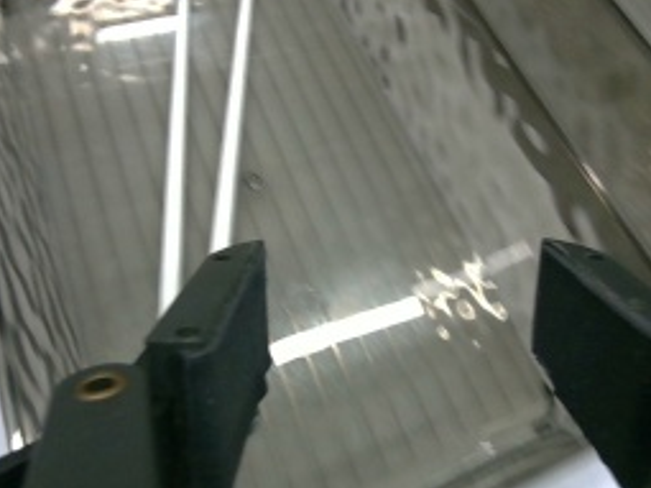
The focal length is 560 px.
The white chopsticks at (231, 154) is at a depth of 0.23m.
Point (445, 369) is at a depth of 0.20m.
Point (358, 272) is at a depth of 0.21m.
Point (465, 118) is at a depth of 0.20m.
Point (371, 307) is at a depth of 0.21m.
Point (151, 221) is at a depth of 0.21m.
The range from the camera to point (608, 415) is 0.08m.
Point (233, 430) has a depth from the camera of 0.08m.
